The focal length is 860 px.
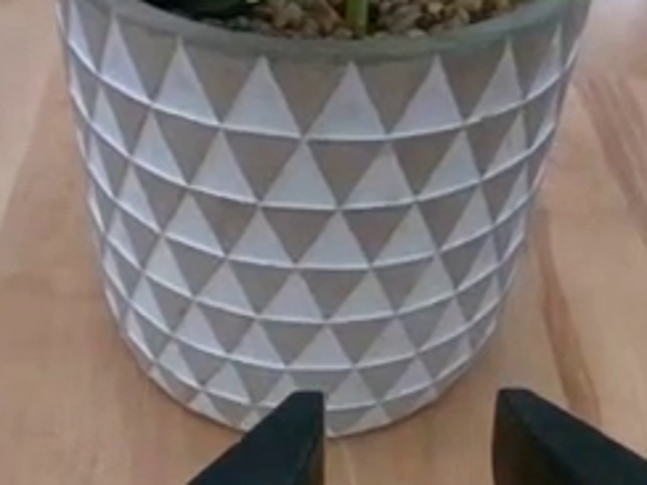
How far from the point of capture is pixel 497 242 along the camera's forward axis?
0.216 metres

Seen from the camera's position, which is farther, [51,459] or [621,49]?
[621,49]

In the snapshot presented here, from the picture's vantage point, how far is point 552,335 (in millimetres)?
279

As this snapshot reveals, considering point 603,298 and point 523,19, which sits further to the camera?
point 603,298

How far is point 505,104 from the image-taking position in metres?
0.181

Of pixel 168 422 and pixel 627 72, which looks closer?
pixel 168 422

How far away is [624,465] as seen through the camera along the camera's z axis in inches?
3.20

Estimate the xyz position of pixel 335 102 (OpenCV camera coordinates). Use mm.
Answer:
(2, -27, 167)

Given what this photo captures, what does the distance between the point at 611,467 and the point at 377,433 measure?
0.559 ft

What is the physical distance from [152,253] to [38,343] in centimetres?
7.8

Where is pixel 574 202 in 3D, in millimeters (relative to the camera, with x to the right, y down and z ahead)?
(97, -15, 332)

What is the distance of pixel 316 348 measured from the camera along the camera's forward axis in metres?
0.214

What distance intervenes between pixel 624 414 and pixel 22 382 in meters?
0.181

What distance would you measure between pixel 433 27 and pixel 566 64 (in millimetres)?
46

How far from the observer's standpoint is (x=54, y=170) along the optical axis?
327mm

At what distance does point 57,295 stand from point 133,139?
10.9 centimetres

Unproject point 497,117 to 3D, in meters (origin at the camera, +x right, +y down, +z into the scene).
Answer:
(0.037, -0.026, 0.182)

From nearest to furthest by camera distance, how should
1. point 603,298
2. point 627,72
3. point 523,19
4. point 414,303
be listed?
1. point 523,19
2. point 414,303
3. point 603,298
4. point 627,72

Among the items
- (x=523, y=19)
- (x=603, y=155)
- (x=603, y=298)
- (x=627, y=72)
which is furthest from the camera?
(x=627, y=72)

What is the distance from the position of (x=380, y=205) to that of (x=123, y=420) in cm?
11.0

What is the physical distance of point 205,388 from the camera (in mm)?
235

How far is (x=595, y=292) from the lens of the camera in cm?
29.5

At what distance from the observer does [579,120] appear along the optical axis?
1.230 ft
